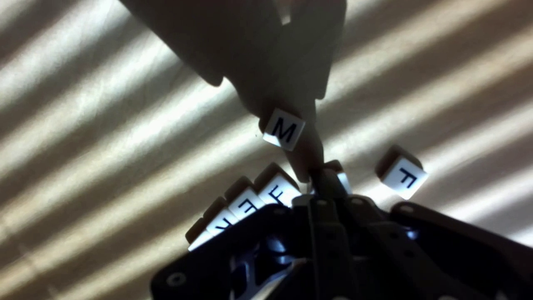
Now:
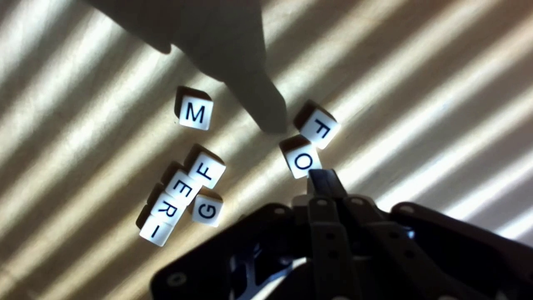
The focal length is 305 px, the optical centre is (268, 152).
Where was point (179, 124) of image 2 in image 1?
[261, 138]
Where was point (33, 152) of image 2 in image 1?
[90, 138]
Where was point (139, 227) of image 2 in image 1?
[188, 241]
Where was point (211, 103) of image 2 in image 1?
[304, 123]
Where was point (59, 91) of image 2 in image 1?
[135, 77]
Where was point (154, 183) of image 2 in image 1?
[216, 196]
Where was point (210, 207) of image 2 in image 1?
hidden
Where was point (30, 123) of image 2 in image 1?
[94, 107]
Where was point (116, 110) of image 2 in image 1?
[194, 110]
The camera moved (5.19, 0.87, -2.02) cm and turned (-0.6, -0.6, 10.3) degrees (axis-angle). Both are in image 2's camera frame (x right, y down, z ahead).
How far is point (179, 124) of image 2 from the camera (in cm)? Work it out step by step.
In image 1: (261, 138)
Lens distortion: small
Without the rotation = (261, 138) rotated by (0.6, 0.6, -10.3) degrees = (261, 136)
Shift in x = 261 - 179 = 82 px
Pixels from centre = 261 - 268 = -7 px
Depth = (focal length * move right - pixels from centre * move ahead) / shift = (305 * 5.19 - (-7) * (-2.02)) / 82 = (1582.95 - 14.14) / 82 = 1568.81 / 82 = 19.1 cm
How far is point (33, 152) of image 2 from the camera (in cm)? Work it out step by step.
In image 1: (90, 138)
Lens distortion: small
Without the rotation = (90, 138) rotated by (0.6, 0.6, -10.3) degrees = (94, 166)
Shift in x = 94 - 33 = 61 px
Pixels from centre = 94 - 268 = -174 px
Depth = (focal length * move right - pixels from centre * move ahead) / shift = (305 * 5.19 - (-174) * (-2.02)) / 61 = (1582.95 - 351.48) / 61 = 1231.47 / 61 = 20.2 cm
